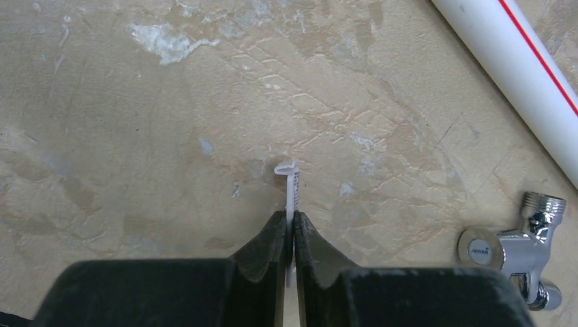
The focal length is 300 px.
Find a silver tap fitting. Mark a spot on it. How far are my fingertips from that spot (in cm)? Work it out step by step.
Where the fingertips would meet: at (290, 220), depth ~ 14.8 cm
Silver tap fitting: at (512, 251), depth ~ 16.5 cm
Forward = object depth - fingertip depth = 16.5 - 14.8 = 1.7 cm
Right of the fingertips ~ 12.5 cm
Down from the fingertips ~ 2.1 cm
Total distance = sqrt(forward**2 + right**2 + down**2) = sqrt(1.7**2 + 12.5**2 + 2.1**2) = 12.8 cm
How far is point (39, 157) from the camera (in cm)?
12.2
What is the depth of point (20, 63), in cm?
11.4
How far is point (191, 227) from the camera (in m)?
0.144
